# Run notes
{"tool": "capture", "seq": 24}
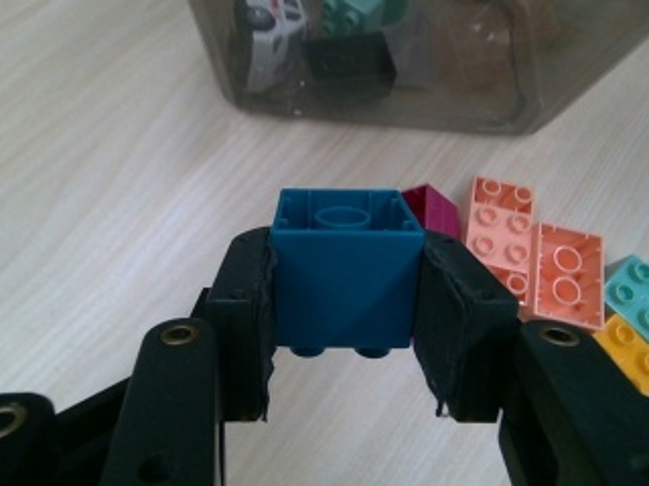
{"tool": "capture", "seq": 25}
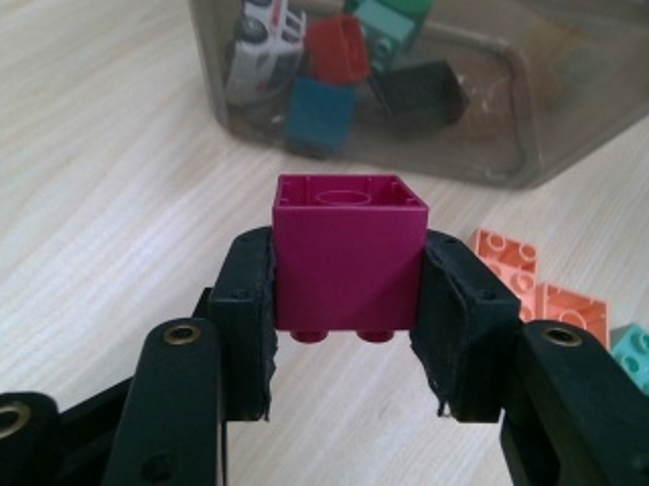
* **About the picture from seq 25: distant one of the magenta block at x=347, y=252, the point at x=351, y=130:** point at x=351, y=130
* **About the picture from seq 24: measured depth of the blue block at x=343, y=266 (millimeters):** 95
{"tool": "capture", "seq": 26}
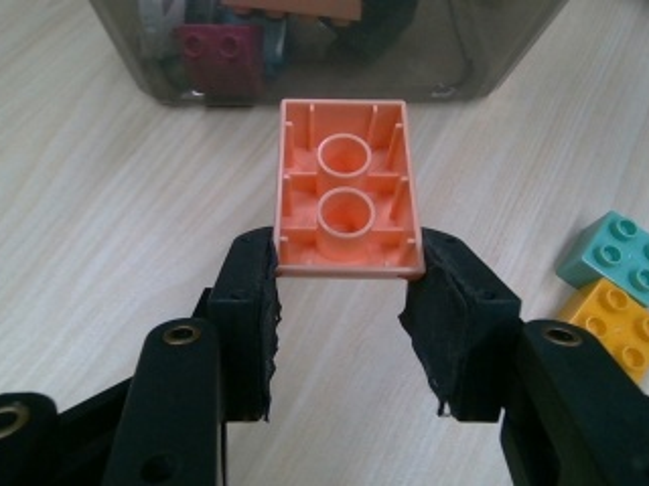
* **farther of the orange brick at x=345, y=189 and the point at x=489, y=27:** point at x=489, y=27
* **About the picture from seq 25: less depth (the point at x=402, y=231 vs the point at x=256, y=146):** point at x=402, y=231
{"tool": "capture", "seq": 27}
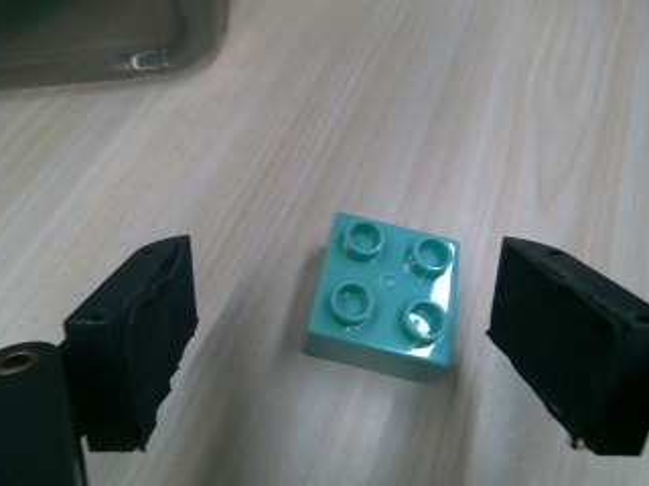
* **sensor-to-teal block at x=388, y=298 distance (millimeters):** 101
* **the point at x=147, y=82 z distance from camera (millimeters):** 147
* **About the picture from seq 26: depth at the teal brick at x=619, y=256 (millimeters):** 187
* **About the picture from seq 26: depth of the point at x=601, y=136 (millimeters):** 240
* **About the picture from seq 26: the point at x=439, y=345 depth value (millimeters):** 86
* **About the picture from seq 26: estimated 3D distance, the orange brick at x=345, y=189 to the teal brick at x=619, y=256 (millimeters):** 148
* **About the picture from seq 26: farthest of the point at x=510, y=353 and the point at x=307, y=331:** point at x=307, y=331
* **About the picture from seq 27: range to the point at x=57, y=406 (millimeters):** 52
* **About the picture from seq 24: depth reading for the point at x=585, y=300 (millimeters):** 211
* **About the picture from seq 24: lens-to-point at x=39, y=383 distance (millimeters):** 197
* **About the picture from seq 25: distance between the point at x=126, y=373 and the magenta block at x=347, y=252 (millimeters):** 136
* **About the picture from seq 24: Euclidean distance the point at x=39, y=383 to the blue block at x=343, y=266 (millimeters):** 181
